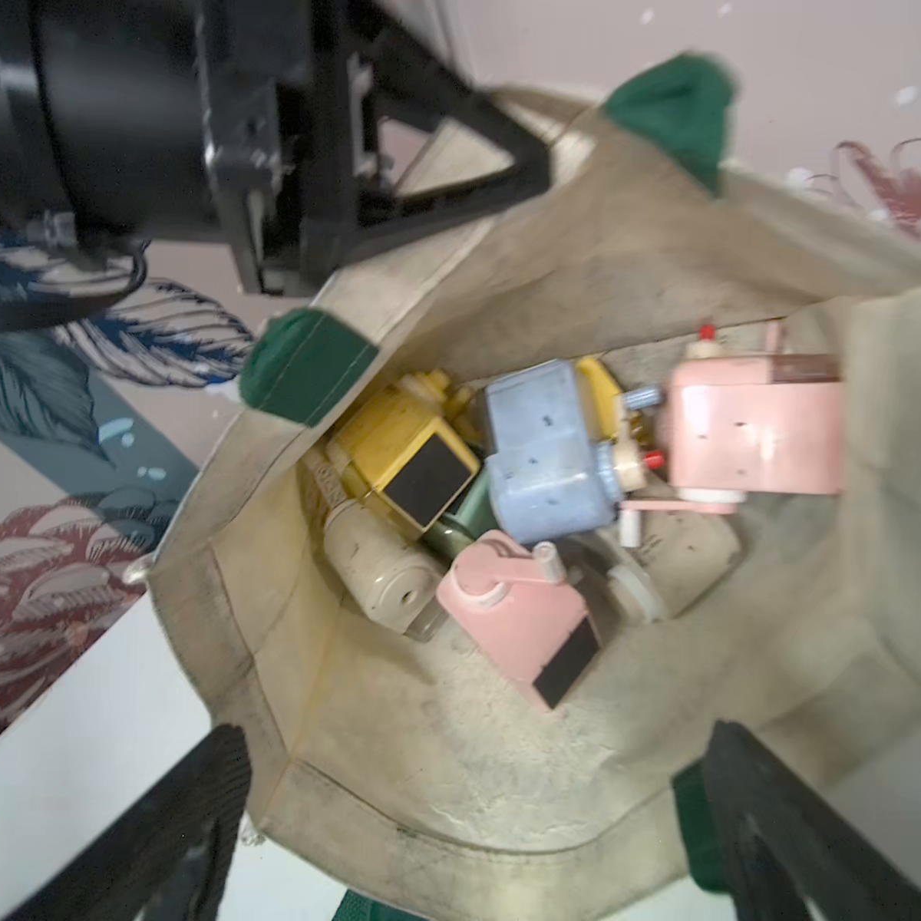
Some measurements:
<question>If we drive the gripper forward 8 centimeters, do the fingertips stop short of the point where they'd be even with the yellow sharpener seen at 398,443?
(A) No
(B) Yes</question>
<answer>B</answer>
<question>Up or down in the image: which way must the yellow sharpener seen at 398,443 move to reach the pink pencil sharpener seen at 506,592?
(A) down
(B) up</question>
<answer>A</answer>
<question>From the camera's view, does the gripper sit left or right of the yellow sharpener seen at 398,443?
(A) left
(B) right</question>
<answer>B</answer>
<question>If only the gripper can move, must it move right to line up with the pink pencil sharpener seen at 506,592?
(A) No
(B) Yes</question>
<answer>B</answer>
